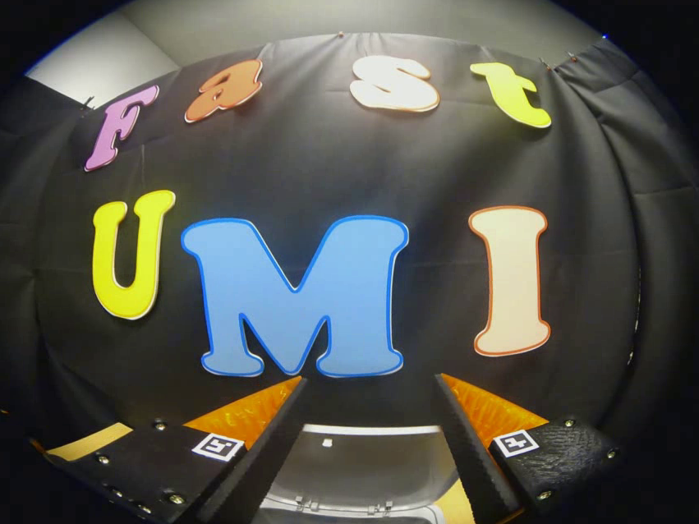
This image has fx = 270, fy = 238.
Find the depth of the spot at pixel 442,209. It's roughly 15.3in from the lens.
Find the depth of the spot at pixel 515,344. It's roughly 14.4in from the lens.
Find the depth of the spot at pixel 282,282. It's roughly 15.1in from the lens.
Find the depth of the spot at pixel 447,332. It's roughly 14.7in from the lens.
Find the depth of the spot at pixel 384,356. It's roughly 14.7in from the lens.
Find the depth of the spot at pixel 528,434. It's roughly 2.3in from the lens.
